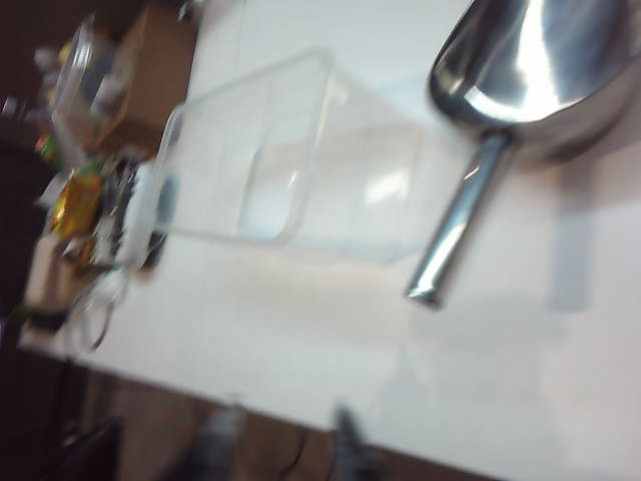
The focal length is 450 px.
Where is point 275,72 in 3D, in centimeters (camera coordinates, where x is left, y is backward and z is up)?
(3.6, -32.9, 12.0)

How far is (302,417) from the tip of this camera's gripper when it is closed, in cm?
30.3

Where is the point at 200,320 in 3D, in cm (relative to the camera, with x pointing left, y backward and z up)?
(15.4, -56.0, -10.0)

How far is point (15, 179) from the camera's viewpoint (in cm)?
143.5

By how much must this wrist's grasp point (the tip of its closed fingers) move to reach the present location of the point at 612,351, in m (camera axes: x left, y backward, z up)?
(-0.145, -0.122, -0.016)

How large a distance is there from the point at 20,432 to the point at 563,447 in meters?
2.729

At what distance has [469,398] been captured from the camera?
269mm

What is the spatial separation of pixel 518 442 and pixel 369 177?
0.219m

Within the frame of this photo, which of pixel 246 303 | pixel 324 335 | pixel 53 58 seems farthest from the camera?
pixel 53 58

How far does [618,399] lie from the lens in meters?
0.211

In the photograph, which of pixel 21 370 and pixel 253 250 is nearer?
pixel 253 250

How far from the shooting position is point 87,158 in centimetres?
84.9

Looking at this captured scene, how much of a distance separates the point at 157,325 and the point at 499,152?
1.883ft

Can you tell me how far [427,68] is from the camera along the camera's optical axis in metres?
0.355

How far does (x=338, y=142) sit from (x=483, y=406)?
0.842ft

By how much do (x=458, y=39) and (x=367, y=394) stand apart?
241 mm

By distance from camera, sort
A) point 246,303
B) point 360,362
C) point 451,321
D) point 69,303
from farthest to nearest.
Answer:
point 69,303 > point 246,303 > point 360,362 > point 451,321

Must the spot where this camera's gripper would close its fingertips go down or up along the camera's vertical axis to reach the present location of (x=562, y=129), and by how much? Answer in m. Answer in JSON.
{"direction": "up", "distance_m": 0.089}

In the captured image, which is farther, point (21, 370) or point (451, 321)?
point (21, 370)

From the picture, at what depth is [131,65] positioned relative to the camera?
738mm

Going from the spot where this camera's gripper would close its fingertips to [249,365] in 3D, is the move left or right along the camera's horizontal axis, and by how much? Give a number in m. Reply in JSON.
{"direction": "left", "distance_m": 0.067}

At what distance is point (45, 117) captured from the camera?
32.62 inches

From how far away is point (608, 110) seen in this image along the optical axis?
21.6cm

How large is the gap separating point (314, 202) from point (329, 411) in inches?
7.24

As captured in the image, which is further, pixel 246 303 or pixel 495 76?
pixel 246 303

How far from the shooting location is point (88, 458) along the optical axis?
81mm

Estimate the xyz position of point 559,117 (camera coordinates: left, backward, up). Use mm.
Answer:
(-107, -211, 56)
